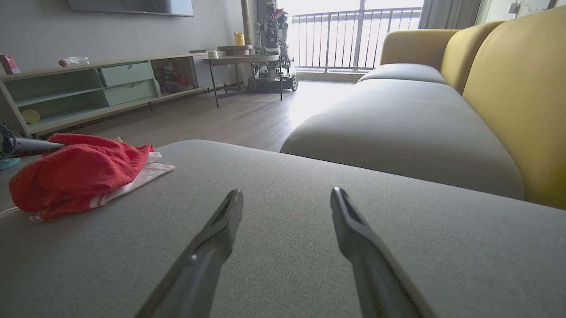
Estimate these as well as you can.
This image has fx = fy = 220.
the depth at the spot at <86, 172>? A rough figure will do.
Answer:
0.3 meters
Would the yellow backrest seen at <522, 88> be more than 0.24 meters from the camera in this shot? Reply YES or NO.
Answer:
YES
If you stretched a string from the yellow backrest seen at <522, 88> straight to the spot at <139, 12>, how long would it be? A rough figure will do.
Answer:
2.7 meters
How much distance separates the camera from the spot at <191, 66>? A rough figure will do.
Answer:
2.3 meters
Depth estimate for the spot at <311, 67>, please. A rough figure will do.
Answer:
3.5 meters
